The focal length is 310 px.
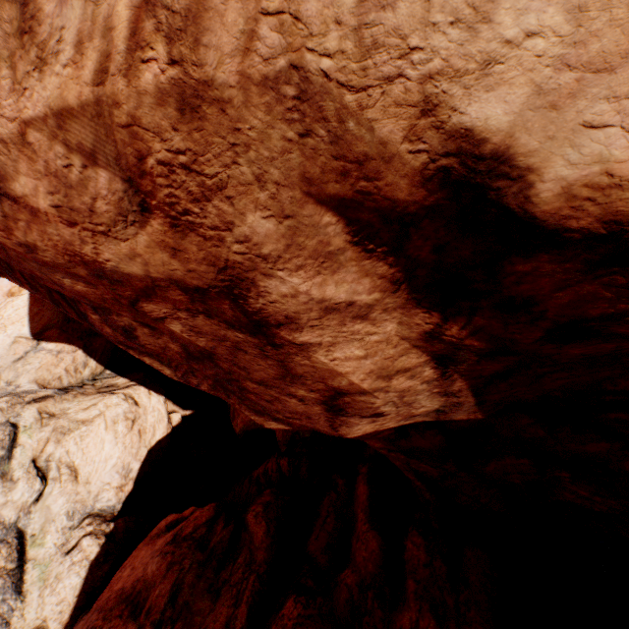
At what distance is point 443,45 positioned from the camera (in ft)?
4.09

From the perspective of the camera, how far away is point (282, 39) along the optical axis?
4.27 ft

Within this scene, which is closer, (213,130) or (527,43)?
(527,43)

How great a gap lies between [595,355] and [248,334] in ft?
9.24

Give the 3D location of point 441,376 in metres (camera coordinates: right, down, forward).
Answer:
(1.27, 0.62, 3.15)

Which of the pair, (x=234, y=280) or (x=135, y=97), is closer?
(x=135, y=97)

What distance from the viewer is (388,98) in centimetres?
135

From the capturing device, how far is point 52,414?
32.1 feet

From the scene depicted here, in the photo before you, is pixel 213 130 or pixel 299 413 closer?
pixel 213 130

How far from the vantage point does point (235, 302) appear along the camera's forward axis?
244 cm

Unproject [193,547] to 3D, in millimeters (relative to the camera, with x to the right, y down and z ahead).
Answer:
(-2754, 5297, 7137)

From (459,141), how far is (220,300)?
186 centimetres

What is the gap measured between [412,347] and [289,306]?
121 centimetres

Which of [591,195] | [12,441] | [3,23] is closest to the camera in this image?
[591,195]

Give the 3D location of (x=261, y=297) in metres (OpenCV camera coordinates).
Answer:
(-0.39, -0.13, 2.36)

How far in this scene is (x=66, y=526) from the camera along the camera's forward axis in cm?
894

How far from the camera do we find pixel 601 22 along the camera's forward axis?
1134mm

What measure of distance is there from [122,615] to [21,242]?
7936 mm

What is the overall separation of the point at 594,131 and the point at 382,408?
2.93m

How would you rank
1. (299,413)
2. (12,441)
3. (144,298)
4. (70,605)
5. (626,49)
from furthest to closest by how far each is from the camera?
(12,441), (70,605), (299,413), (144,298), (626,49)

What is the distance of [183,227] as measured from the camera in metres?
1.98

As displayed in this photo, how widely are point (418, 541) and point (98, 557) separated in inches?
330

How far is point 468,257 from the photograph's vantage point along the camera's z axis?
190 cm
